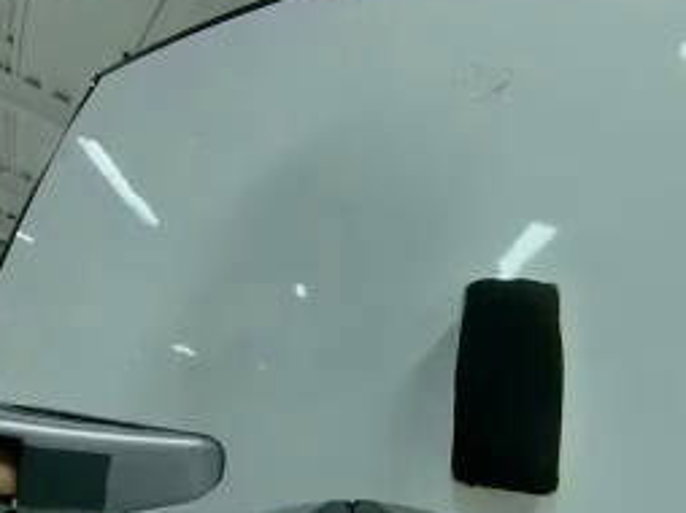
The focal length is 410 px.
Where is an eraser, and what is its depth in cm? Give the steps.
Position in the image: (509, 387)
Edge pixels: (505, 488), (512, 281)
Apparent size = sqrt((512 - 505)**2 + (488 - 281)**2) = 207 px
Actual size ~ 11.3 cm
Depth = focal length * actual size / apparent size = 410 * 11.3 / 207 = 22.4 cm
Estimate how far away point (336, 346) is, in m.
0.267
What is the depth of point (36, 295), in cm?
45.6
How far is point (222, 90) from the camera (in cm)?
43.0
